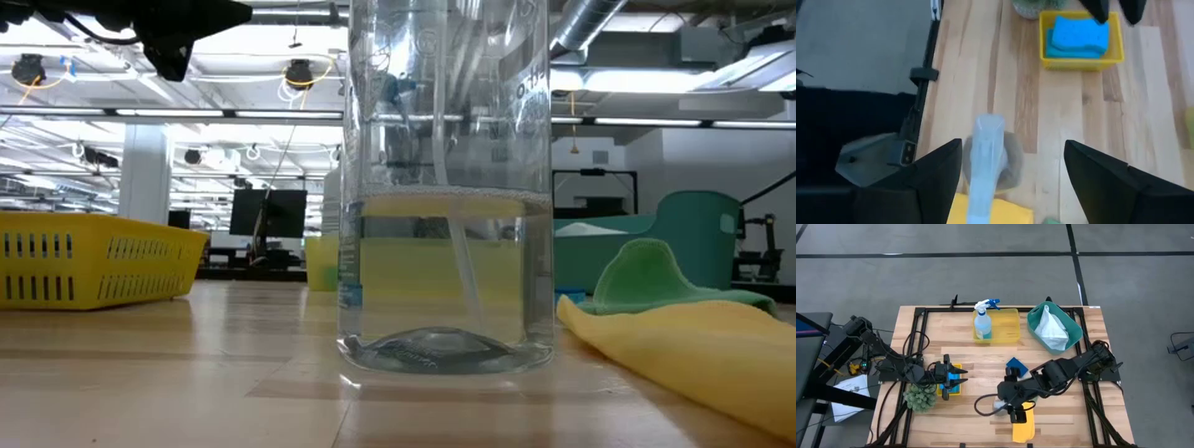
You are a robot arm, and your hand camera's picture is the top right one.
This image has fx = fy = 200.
forward reach from the fingertips to the small yellow tray located at 1081,62 (cm)	29.2
left or right from the jaws to the small yellow tray located at 1081,62	right
